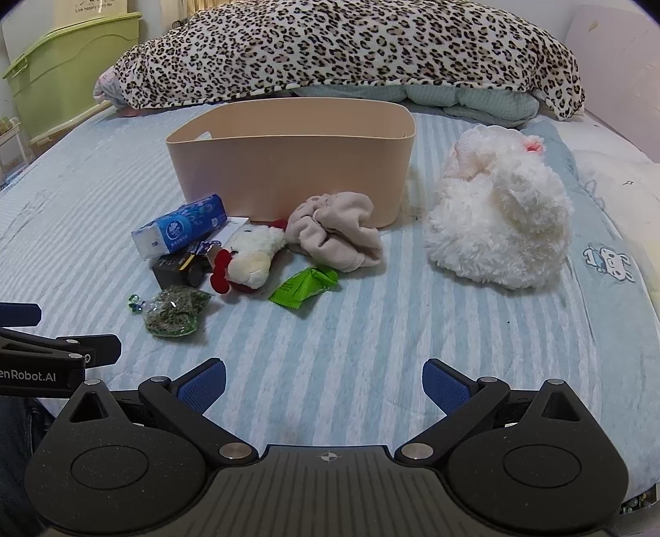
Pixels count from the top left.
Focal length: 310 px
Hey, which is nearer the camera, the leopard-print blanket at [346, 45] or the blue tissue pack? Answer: the blue tissue pack
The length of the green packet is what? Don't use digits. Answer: sixty-two millimetres
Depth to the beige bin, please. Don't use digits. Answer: two hundred ninety-five millimetres
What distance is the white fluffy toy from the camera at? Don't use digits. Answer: two hundred fifty-six millimetres
